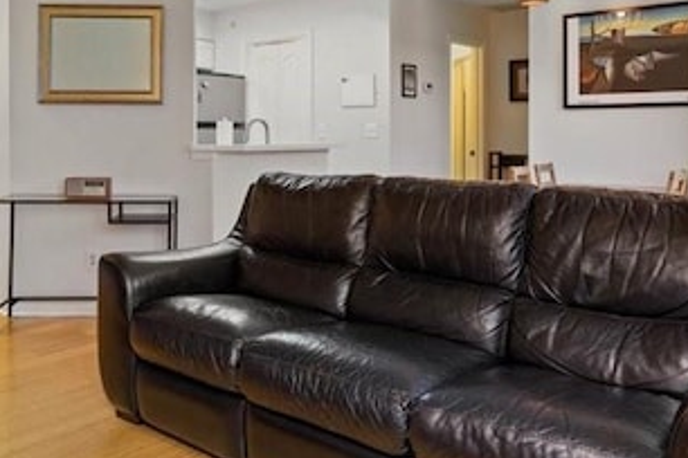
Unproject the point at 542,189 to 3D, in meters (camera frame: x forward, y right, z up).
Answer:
(2.42, 0.66, 0.14)

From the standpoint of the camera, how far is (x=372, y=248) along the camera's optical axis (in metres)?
2.74

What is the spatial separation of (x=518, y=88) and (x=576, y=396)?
603 cm

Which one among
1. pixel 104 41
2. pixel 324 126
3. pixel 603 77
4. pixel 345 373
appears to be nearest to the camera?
pixel 345 373

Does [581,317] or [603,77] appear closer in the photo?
[581,317]

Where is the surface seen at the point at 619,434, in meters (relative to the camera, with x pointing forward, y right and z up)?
(1.66, 0.60, -0.44)

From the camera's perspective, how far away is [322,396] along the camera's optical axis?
6.78 feet

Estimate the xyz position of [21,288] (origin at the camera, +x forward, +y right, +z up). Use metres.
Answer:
(4.27, -2.02, -0.37)

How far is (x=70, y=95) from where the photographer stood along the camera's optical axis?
412 centimetres

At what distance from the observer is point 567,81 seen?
18.6 ft

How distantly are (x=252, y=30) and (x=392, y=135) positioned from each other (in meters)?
2.03

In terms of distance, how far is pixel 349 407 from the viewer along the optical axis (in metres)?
2.01

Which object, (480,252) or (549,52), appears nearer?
(480,252)

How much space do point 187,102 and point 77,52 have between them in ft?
2.44

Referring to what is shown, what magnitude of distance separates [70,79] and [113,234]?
1.01 m

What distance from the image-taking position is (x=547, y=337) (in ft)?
7.23

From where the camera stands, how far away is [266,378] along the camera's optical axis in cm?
222

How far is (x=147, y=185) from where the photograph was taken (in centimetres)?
431

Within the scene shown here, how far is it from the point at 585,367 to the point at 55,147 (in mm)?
3351

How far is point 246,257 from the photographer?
10.1ft

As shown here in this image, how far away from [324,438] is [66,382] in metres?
1.60

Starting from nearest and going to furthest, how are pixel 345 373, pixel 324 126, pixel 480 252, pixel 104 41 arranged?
pixel 345 373 < pixel 480 252 < pixel 104 41 < pixel 324 126

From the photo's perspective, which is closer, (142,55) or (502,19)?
(142,55)
